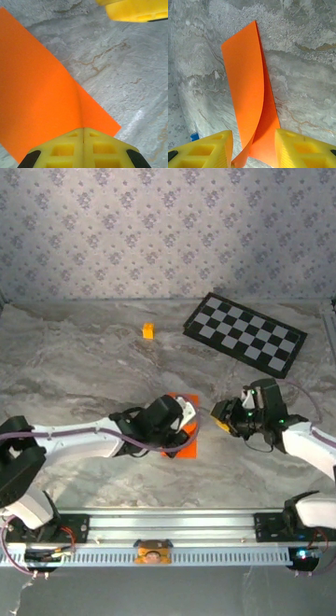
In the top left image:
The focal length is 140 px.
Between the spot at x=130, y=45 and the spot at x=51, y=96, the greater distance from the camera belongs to the spot at x=130, y=45.
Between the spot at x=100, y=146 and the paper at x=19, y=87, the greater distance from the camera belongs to the paper at x=19, y=87.
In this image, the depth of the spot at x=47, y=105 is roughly one hundred forty-six millimetres.
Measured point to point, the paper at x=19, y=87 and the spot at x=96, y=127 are ninety-four millimetres apart.
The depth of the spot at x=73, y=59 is one hundred sixty-two millimetres.
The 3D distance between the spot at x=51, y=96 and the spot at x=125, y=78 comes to ninety millimetres.
